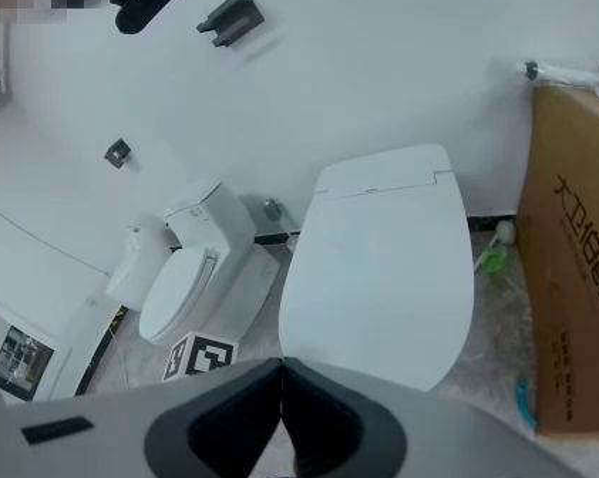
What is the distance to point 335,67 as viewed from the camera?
0.580 metres

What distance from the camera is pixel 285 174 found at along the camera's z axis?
970 millimetres

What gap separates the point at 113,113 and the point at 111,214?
4.659 feet

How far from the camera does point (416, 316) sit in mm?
328

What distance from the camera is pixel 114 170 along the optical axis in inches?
51.17

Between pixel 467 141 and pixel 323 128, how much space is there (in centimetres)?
50.2

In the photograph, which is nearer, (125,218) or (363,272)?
(363,272)

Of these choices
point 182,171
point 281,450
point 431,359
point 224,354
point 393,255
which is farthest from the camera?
point 182,171

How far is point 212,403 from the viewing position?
0.058 metres

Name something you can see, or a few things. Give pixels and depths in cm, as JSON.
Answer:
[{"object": "lid", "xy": [384, 266], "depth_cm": 41.6}]

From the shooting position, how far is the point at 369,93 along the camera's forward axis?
613 millimetres

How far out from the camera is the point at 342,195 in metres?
0.613

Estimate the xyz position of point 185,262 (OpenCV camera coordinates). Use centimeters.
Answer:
(-49.8, 9.9, 86.4)

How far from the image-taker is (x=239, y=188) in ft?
3.682

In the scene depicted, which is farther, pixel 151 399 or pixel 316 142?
pixel 316 142

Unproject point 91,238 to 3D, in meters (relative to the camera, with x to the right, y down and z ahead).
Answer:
(-2.104, -0.048, 1.644)

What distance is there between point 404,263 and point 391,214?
142 mm

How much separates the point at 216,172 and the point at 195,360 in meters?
1.053
